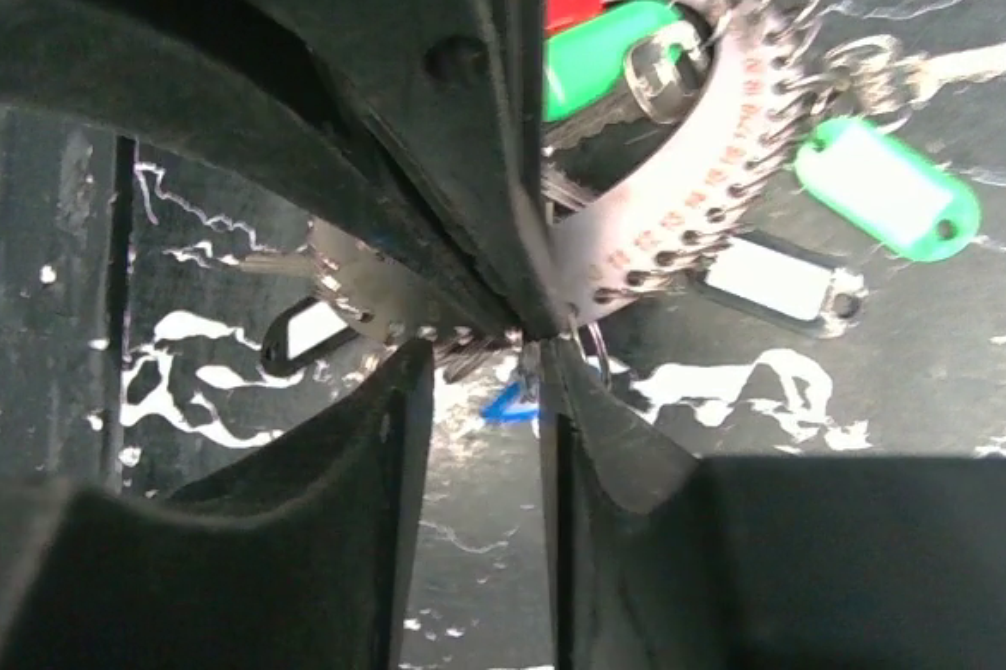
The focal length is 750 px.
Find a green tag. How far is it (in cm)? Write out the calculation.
Location: (871, 179)
Opposite edges: (809, 138), (967, 242)
Apparent size = √((967 − 809)² + (242 − 138)²) = 189 px
Physical size ≈ 4.9 cm
Distance from the camera = focal length × physical size / apparent size = 750 × 4.9 / 189 = 19.4 cm
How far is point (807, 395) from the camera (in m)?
0.202
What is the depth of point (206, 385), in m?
0.235
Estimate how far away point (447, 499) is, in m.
0.222
